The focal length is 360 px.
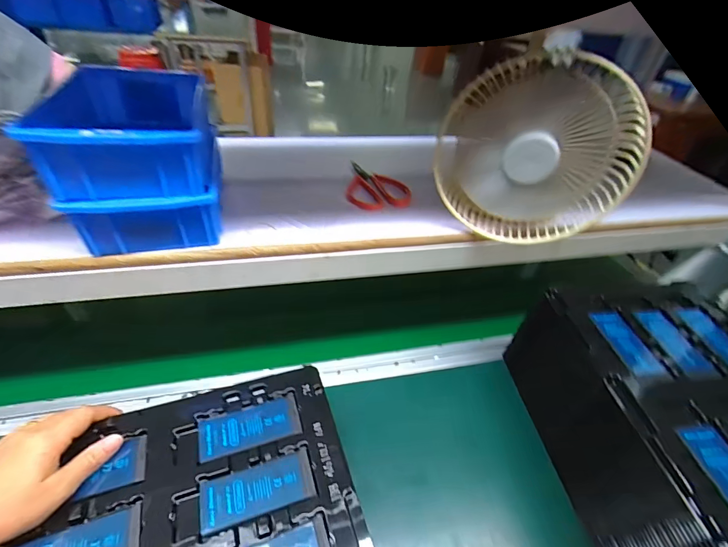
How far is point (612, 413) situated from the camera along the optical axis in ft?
1.260

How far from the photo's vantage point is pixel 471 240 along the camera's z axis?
46.0cm

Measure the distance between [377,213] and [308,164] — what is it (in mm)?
148

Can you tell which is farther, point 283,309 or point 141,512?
point 283,309

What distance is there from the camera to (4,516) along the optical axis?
27.6cm

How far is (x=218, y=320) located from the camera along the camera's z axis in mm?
982

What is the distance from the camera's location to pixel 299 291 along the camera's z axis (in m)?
1.005

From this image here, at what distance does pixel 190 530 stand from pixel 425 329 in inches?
24.31

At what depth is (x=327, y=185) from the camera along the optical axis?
551 millimetres

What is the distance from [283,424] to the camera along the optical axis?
381 mm

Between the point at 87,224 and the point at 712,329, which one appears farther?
the point at 712,329

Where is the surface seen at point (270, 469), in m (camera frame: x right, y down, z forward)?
(-0.092, 0.191, 0.351)

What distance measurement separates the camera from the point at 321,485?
0.340 meters

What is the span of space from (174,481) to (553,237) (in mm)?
470

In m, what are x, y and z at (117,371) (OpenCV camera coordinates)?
(-0.598, 0.239, 0.872)

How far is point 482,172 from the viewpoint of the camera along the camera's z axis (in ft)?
1.376

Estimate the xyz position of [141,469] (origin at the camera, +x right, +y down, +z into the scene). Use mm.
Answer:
(-209, 185, 338)

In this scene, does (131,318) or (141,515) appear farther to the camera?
(131,318)

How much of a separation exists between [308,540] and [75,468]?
0.703 feet

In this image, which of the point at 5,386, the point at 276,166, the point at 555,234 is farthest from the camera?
the point at 5,386

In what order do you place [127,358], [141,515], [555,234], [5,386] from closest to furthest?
[141,515], [555,234], [5,386], [127,358]

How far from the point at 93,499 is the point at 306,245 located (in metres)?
0.304

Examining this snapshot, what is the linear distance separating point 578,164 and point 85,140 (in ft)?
1.552
